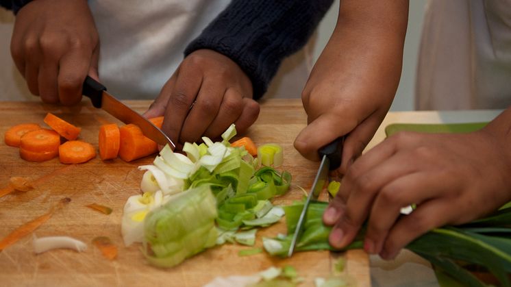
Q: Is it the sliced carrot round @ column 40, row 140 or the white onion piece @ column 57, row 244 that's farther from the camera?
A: The sliced carrot round is the farther one.
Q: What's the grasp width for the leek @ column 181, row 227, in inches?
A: My estimate is 2.2 inches.
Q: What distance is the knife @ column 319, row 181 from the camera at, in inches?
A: 35.2 inches or so.
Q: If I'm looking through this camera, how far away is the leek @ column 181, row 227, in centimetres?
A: Close to 84.1 centimetres.
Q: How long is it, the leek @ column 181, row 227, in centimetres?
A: around 8.4 centimetres
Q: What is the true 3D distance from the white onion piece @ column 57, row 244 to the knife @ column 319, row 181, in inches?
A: It's about 10.2 inches.
